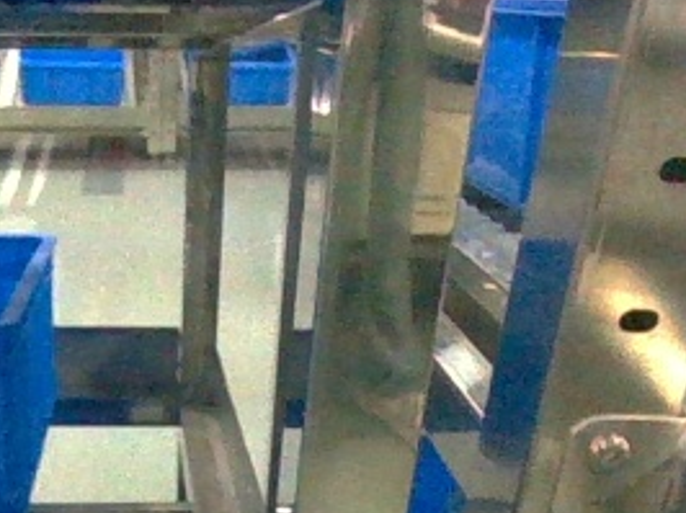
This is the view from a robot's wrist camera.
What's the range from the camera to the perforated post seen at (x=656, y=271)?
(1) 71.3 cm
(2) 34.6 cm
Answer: 2
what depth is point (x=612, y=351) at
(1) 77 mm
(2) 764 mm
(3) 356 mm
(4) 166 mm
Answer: 3
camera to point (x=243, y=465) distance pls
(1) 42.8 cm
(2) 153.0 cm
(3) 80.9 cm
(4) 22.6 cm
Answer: 3
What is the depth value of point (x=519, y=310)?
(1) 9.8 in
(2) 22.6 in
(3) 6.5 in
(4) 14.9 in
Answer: 4
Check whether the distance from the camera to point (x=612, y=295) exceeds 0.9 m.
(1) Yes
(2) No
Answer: 2
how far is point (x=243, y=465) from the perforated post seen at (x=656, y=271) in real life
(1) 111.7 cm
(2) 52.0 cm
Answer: 2
